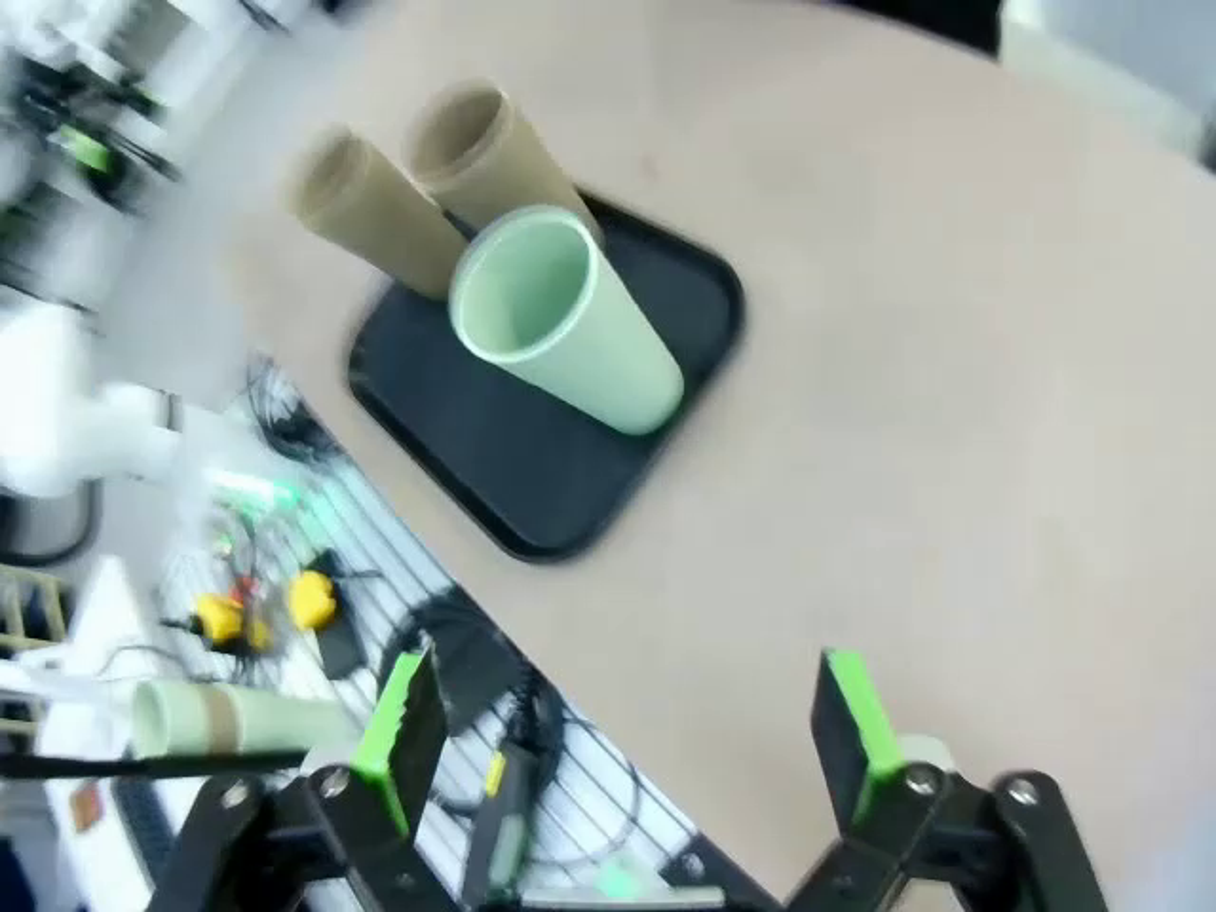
Question: Calculate the distance from the mint green cup located at column 542, row 308 to the black rounded-square tray located at column 542, row 474. Measure in cm.
Answer: Roughly 13.6 cm in a straight line.

Question: how wide the mint green cup located at column 542, row 308 is? Measure in cm.
Answer: Approximately 7.6 cm.

Question: How far from the camera would you say the mint green cup located at column 542, row 308 is? Measure in cm.
Answer: I'd estimate 41.9 cm.

